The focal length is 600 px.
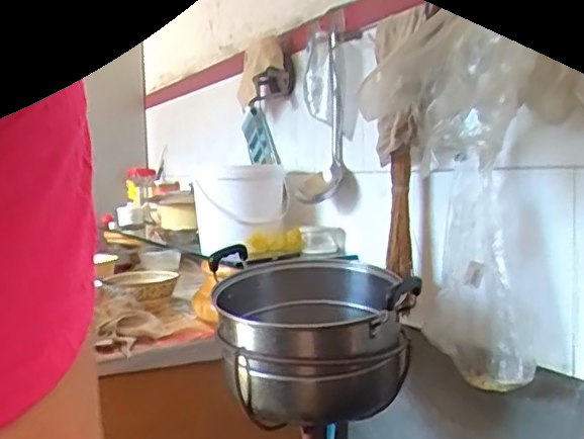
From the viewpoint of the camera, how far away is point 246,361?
35.20 inches

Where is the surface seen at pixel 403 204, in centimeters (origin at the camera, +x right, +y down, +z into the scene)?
(20.8, -2.7, 111.6)

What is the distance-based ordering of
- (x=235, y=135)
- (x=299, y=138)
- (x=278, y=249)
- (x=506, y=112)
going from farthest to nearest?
(x=235, y=135), (x=299, y=138), (x=278, y=249), (x=506, y=112)

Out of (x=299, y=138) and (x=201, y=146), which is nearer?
(x=299, y=138)

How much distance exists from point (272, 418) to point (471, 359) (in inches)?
12.77

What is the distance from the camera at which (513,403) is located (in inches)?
39.42

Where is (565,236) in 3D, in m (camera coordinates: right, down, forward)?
(0.416, 0.025, 0.915)

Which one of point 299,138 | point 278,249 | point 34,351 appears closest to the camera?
point 34,351

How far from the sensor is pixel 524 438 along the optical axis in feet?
3.217

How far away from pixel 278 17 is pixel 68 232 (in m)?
1.536

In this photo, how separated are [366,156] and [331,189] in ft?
0.344

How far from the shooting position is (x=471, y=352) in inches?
37.27

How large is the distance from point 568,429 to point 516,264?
257mm

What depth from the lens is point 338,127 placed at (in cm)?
136.1

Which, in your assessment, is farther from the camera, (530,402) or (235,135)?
(235,135)

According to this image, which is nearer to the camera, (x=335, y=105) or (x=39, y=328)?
(x=39, y=328)

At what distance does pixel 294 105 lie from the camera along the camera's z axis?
5.107 feet

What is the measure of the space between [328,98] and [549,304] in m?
0.695

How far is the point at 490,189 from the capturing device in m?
0.897

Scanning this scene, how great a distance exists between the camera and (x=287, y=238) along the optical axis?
56.38 inches

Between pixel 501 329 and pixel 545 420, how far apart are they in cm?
17.4

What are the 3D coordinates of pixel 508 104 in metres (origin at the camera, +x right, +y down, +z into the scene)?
(0.268, -0.142, 0.743)

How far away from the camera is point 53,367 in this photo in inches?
8.53
